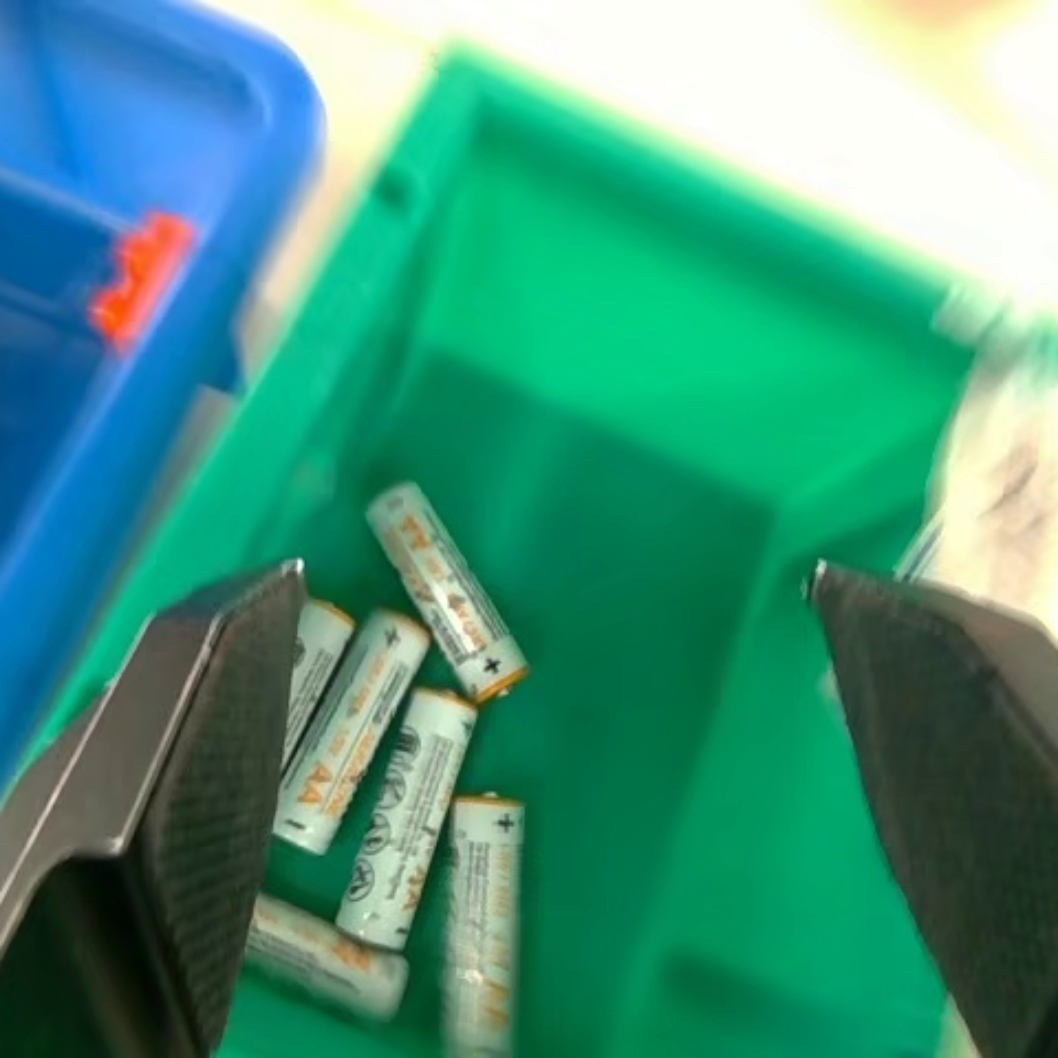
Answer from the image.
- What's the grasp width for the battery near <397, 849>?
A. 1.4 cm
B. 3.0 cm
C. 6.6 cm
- A.
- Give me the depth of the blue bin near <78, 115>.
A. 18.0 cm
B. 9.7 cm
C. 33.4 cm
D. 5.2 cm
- A.
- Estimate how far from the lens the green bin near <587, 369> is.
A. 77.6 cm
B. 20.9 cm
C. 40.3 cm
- B.
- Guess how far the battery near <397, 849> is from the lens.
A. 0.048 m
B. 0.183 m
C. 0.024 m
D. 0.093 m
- B.
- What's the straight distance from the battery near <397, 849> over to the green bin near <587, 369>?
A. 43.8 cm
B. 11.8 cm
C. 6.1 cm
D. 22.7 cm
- B.
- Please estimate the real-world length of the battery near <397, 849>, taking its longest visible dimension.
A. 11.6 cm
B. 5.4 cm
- B.
